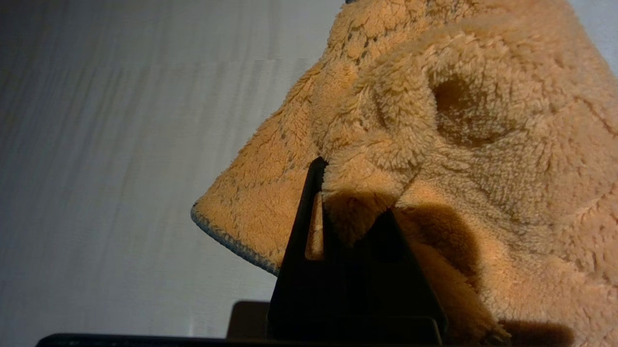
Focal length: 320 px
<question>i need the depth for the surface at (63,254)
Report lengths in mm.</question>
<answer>170</answer>
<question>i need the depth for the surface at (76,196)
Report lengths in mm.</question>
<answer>177</answer>
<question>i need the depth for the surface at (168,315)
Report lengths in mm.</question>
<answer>146</answer>
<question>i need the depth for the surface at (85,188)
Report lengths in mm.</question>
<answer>177</answer>
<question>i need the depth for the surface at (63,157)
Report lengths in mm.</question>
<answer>186</answer>
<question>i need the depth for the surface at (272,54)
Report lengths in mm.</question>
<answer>165</answer>
